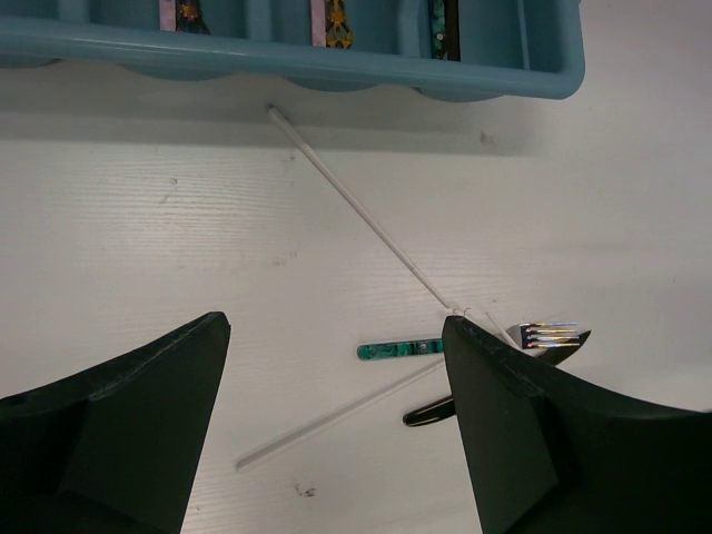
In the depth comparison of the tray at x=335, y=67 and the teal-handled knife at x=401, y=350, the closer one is the tray.
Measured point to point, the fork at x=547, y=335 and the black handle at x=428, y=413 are 5.7 inches apart.
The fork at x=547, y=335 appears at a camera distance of 16.6 inches.
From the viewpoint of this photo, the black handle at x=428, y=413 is 14.8 inches away.
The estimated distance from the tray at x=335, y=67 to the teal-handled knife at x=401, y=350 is 8.9 inches.
